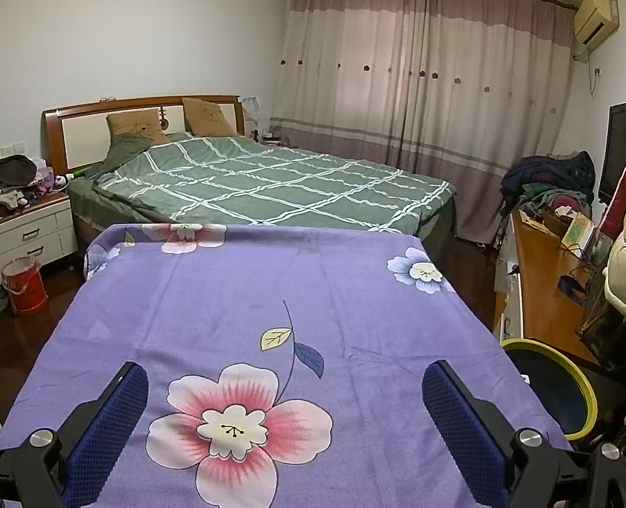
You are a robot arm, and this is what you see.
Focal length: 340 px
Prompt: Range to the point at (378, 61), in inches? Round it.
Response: 113 in.

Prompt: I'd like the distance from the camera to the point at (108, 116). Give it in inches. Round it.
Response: Approximately 75 in.

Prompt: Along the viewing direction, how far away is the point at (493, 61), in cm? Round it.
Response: Approximately 234 cm.

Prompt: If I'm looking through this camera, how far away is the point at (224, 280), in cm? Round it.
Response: I'd say 51 cm.

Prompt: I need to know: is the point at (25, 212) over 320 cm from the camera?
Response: No.

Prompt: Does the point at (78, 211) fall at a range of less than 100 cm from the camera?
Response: No.

